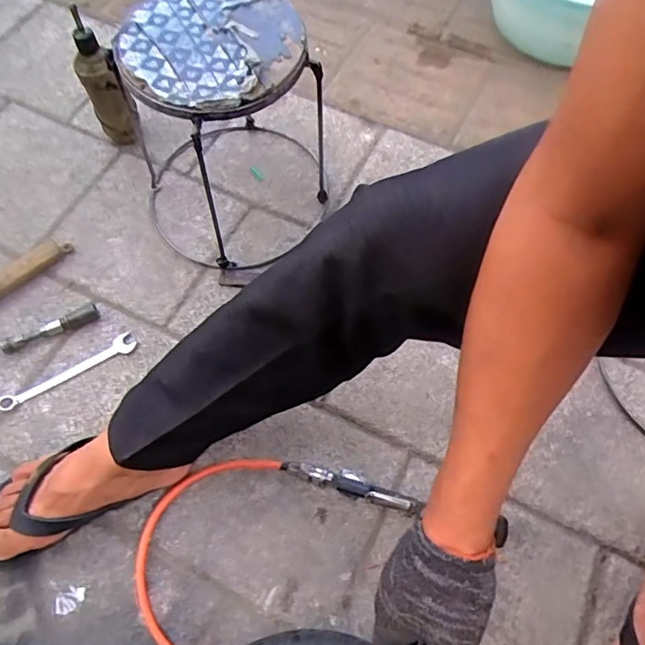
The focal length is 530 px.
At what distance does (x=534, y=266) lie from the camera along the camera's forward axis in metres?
0.318

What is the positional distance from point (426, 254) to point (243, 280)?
446 mm

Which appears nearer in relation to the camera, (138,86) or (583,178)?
(583,178)

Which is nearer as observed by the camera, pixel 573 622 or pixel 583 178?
pixel 583 178

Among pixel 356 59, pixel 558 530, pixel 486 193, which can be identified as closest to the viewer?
pixel 486 193

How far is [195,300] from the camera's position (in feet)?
2.537

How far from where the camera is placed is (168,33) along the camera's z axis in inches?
23.71

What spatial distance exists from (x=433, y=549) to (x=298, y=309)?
205 mm

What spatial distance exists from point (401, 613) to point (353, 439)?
1.031 feet

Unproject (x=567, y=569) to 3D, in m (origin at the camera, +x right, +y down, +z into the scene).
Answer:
(0.284, 0.288, 0.621)

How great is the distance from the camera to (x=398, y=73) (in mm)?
979

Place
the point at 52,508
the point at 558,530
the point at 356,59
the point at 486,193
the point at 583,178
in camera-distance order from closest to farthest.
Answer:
the point at 583,178, the point at 486,193, the point at 52,508, the point at 558,530, the point at 356,59

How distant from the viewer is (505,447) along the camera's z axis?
1.190ft

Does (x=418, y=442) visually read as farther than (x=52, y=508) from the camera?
Yes

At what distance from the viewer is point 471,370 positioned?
36.6 cm

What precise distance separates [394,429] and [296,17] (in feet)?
1.681

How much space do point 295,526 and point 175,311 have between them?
340 millimetres

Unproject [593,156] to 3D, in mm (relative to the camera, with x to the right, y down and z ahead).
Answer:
(137, -84, 273)

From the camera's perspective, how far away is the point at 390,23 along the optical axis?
1038mm

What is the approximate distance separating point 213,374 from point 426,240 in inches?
9.22

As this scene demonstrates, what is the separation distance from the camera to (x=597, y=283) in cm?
32.2

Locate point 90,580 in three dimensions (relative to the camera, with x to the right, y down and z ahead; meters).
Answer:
(-0.269, 0.300, 0.614)

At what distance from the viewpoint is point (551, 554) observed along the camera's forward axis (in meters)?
0.628
